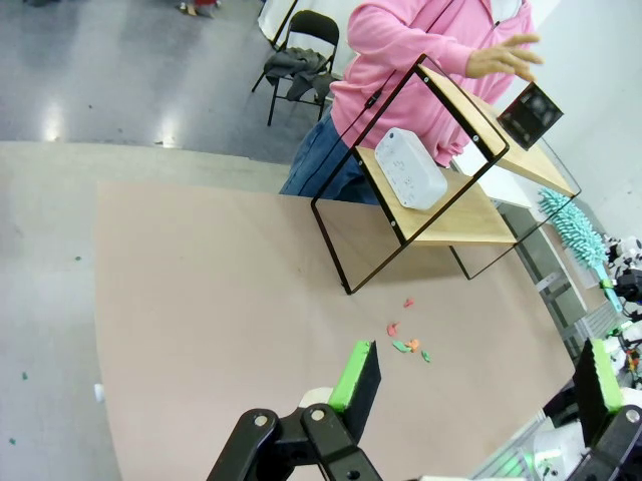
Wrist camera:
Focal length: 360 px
Looking through the camera, the spot at pixel 18,190 is about 112.5 centimetres away.
